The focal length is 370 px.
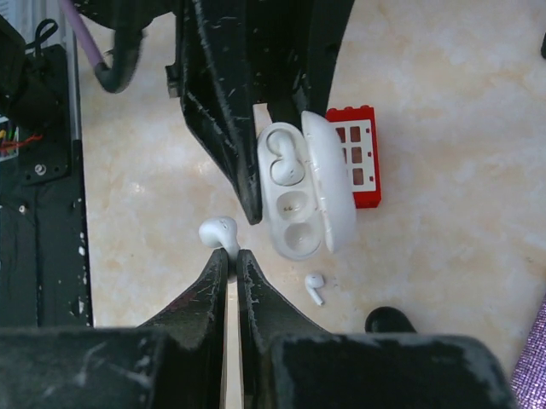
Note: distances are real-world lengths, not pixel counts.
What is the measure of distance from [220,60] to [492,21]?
0.39m

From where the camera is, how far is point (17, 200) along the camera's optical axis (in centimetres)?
43.5

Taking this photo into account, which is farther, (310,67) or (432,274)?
(432,274)

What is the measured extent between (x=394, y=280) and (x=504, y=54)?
0.868ft

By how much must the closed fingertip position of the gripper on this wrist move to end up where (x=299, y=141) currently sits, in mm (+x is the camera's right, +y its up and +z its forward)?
(28, 52, 30)

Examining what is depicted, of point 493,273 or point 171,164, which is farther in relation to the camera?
point 171,164

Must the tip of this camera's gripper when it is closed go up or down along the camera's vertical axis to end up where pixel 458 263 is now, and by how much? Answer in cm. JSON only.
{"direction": "down", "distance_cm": 3.4}

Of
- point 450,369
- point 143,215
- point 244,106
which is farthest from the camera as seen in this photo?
point 143,215

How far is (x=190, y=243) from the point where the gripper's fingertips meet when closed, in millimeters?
261

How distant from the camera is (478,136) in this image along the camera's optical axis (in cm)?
38.3

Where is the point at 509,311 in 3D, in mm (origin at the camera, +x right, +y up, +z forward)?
(209, -95, 341)

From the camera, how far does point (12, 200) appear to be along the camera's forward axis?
1.431 feet

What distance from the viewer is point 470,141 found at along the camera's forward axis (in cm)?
38.4

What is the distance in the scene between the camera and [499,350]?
334 millimetres

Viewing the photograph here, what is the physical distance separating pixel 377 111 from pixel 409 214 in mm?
116

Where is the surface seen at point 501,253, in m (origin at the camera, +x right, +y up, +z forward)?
(0.209, -0.045, 0.353)

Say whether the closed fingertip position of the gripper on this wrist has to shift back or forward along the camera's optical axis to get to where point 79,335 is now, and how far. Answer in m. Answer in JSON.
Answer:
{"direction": "back", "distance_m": 0.116}

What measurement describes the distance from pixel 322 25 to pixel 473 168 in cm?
27.5

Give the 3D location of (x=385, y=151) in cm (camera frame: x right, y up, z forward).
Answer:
(11.5, 5.5, 39.3)

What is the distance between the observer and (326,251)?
0.38 m

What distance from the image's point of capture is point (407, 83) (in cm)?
40.8

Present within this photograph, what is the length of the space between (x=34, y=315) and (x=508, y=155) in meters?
0.53

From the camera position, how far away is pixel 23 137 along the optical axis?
0.45 meters

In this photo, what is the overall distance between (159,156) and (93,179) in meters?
0.09

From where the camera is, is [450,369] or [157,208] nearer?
[450,369]

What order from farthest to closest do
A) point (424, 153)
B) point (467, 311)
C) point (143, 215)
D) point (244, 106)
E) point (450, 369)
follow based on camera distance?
point (143, 215) → point (424, 153) → point (467, 311) → point (244, 106) → point (450, 369)

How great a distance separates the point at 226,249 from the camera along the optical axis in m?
0.14
